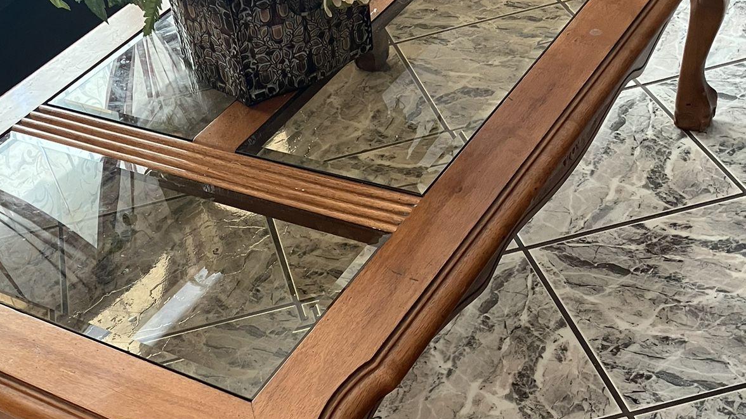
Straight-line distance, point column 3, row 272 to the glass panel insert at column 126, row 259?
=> A straight line from point column 3, row 272 to the glass panel insert at column 126, row 259 would be 0.14 metres long.
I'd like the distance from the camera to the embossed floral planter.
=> The depth of the embossed floral planter is 1.63 metres.
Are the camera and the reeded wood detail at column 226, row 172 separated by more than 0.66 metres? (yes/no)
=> yes
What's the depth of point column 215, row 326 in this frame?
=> The distance from the camera to point column 215, row 326 comes out to 1.41 metres.
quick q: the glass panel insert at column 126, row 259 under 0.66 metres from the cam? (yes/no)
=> no
